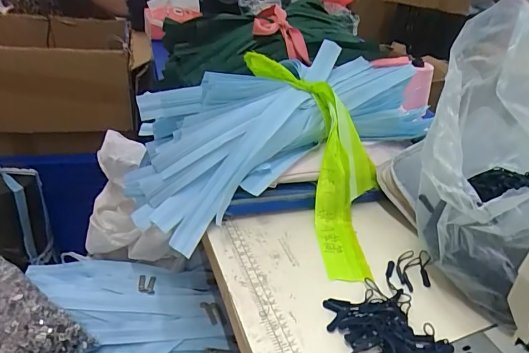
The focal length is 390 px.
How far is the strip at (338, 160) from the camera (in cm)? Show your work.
Endpoints: (266, 56), (354, 281)
Real span ≈ 34.4 cm
Span in the image = √((354 − 266)² + (281 − 56)²) = 242 px
Distance = focal length × real span ÷ span in the image = 390 × 34.4 ÷ 242 = 55.4 cm
